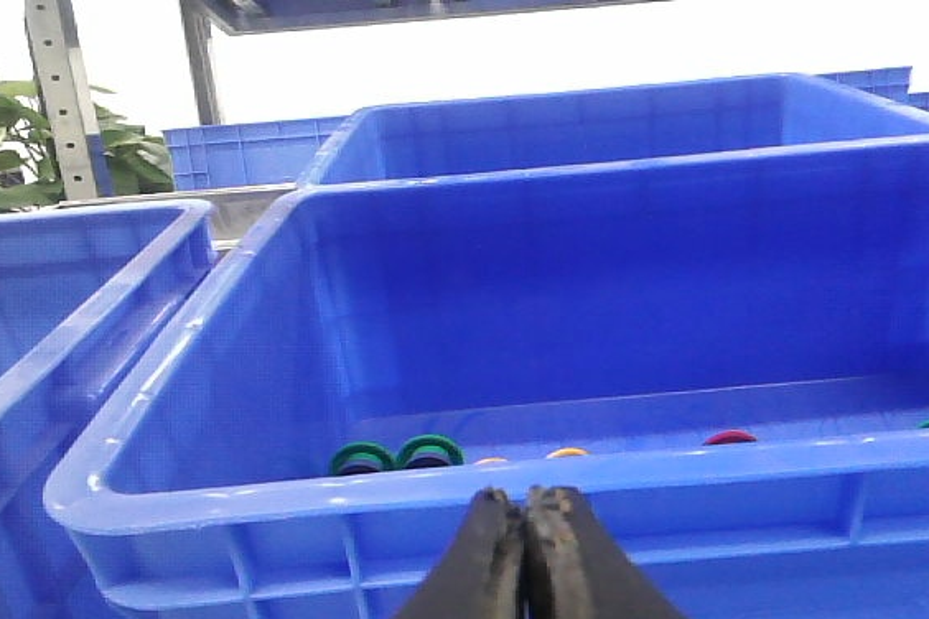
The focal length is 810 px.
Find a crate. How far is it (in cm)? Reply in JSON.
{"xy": [742, 114], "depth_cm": 76.0}
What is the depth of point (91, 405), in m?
0.307
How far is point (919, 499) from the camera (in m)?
0.215
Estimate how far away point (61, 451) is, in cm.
29.8
